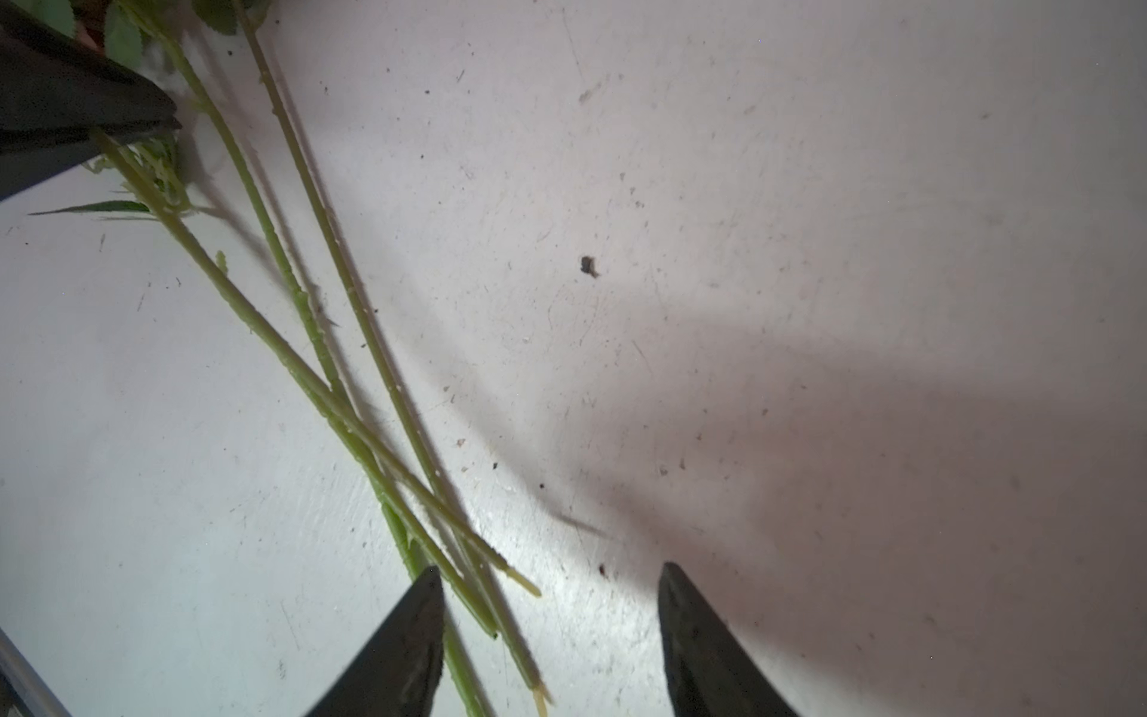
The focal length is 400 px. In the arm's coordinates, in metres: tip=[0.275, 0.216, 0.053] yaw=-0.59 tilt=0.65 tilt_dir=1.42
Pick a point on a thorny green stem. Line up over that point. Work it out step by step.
Thorny green stem: at (472, 558)
Spot straight below the gripper: (596, 533)
Gap right in the image: about -0.046 m
Gap up in the image: about -0.012 m
Image right, in the arm's axes = (cos(yaw), sin(yaw)) = (cos(-0.59), sin(-0.59)) = (0.831, -0.556)
Image up, in the arm's axes = (-sin(yaw), cos(yaw)) = (0.556, 0.831)
Move = gap right * image right + gap up * image up = -0.046 * (0.831, -0.556) + (-0.012) * (0.556, 0.831) = (-0.045, 0.016) m
New position = tip + move = (0.275, 0.216) + (-0.045, 0.016) = (0.230, 0.232) m
Length of the move = sqrt((-0.045)^2 + 0.016^2) = 0.048 m
Already lined up (within 0.02 m)? 0.048 >= 0.02, so no
